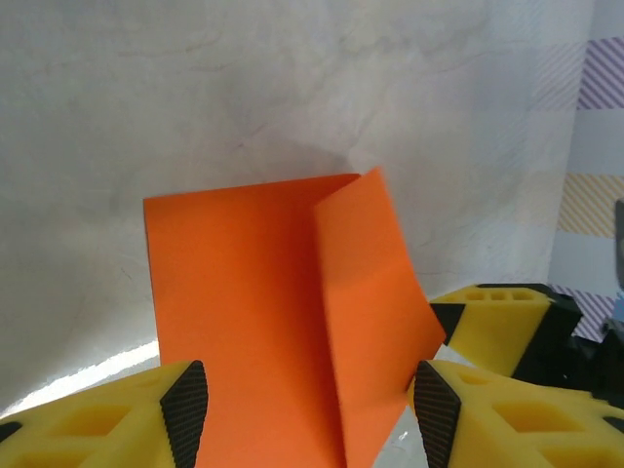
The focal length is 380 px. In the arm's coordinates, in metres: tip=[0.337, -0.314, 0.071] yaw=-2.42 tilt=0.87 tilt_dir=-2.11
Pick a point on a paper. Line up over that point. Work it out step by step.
Paper: at (245, 312)
Spot straight below the gripper: (198, 323)
Offset right in the image: about 0.019 m
Offset up in the image: about -0.002 m
Image right, in the arm's axes = (cos(yaw), sin(yaw)) = (cos(-2.42), sin(-2.42)) = (-0.751, -0.661)
Image up, in the arm's axes = (-sin(yaw), cos(yaw)) = (0.661, -0.751)
Move = offset right * image right + offset up * image up = 0.019 * (-0.751, -0.661) + (-0.002) * (0.661, -0.751) = (-0.016, -0.011) m
New position = tip + move = (0.337, -0.314) + (-0.016, -0.011) = (0.321, -0.325) m
Length of the move = sqrt((-0.016)^2 + (-0.011)^2) = 0.019 m
Lined up already (within 0.02 m)? 0.019 < 0.02, so yes
